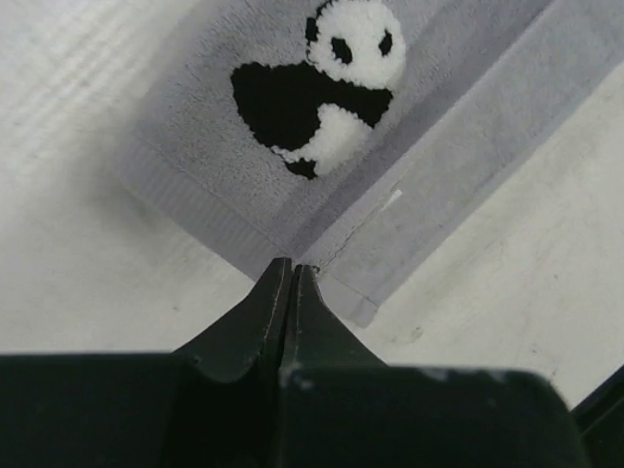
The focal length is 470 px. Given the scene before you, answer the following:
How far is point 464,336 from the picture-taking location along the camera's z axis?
251 millimetres

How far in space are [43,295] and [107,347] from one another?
0.113 ft

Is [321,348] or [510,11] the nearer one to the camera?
[321,348]

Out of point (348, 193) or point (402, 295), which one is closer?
point (348, 193)

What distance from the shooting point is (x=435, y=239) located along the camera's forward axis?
0.726 feet

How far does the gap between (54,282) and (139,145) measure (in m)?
0.065

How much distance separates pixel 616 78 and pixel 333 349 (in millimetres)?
213

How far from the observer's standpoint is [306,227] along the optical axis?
200mm

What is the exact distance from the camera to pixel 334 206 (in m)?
0.200

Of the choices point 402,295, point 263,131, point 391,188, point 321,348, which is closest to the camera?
point 321,348

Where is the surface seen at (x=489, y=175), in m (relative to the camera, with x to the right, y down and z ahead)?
(0.082, -0.027, 0.216)

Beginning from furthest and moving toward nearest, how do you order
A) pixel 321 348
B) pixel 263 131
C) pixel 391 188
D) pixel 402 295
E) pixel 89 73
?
pixel 402 295 → pixel 391 188 → pixel 263 131 → pixel 89 73 → pixel 321 348

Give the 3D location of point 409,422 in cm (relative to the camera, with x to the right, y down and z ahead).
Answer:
(0.6, 1.2, 3.1)

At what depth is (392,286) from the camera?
0.225 m

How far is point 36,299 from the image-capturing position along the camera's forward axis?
0.599 ft

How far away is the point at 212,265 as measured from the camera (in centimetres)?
19.6

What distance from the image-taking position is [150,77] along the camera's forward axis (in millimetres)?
163

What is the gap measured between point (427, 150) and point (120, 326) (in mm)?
150

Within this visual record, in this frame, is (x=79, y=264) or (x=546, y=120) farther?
(x=546, y=120)

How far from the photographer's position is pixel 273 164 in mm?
186

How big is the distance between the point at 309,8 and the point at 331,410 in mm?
165

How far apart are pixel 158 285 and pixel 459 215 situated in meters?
0.139

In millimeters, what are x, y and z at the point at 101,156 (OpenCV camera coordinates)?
(-77, -28, 168)
